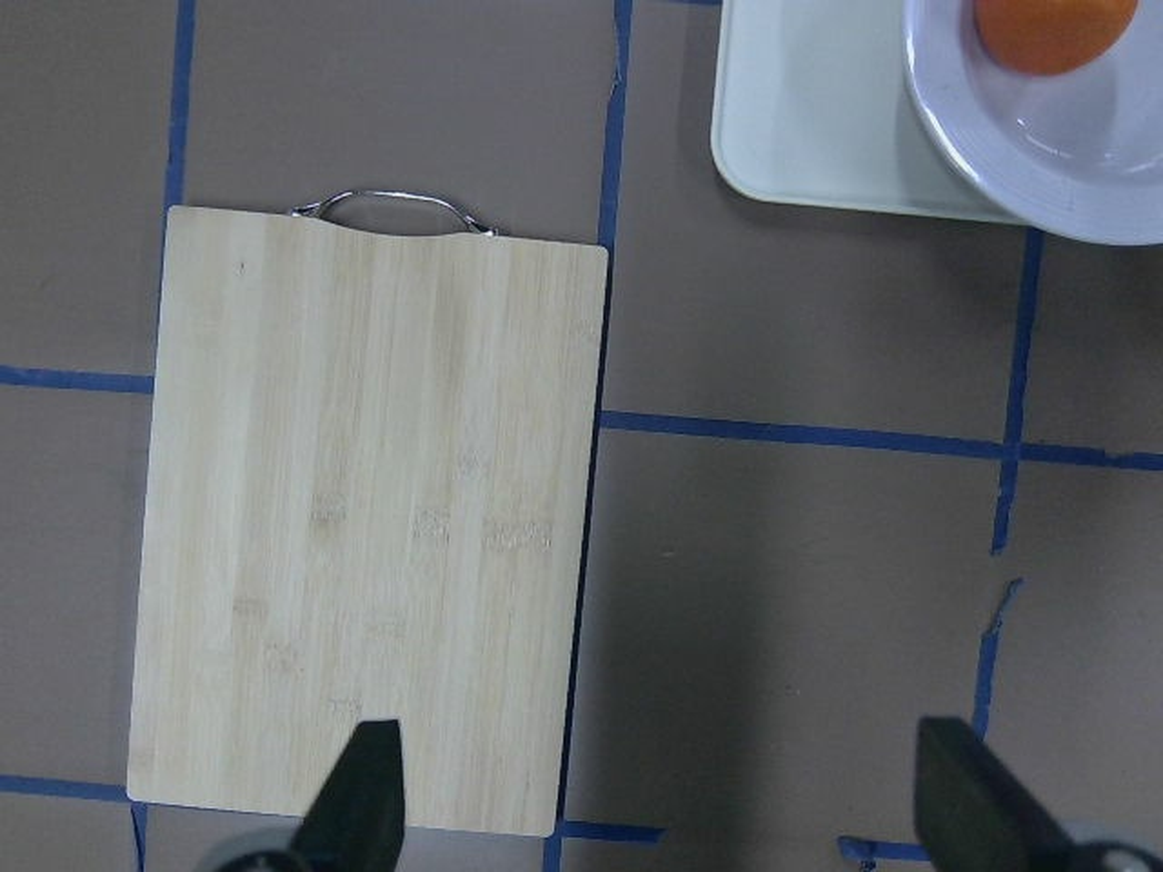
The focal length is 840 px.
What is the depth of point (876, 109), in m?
0.465
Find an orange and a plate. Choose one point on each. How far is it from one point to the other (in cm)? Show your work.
Orange: at (1043, 37), depth ≈ 39.8 cm
Plate: at (1063, 149), depth ≈ 46.9 cm
Gap in the image plane ≈ 5.8 cm
Depth gap = 46.9 − 39.8 = 7.1 cm
Distance = √(gap in the image plane² + depth gap²) = √(5.8² + 7.1²) = 9.2 cm
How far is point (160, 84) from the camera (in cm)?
46.2
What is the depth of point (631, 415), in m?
0.475
